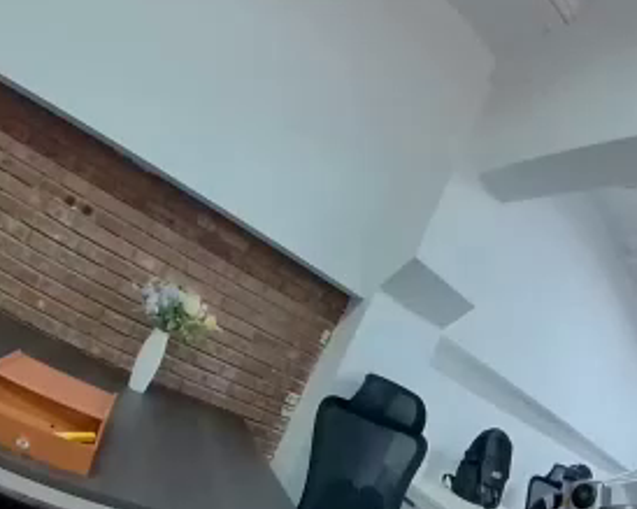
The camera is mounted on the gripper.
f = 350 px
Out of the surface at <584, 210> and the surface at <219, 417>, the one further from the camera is the surface at <584, 210>.
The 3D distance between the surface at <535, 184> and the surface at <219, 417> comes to 1.53 meters.
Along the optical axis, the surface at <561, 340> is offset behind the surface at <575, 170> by 0.94 meters.
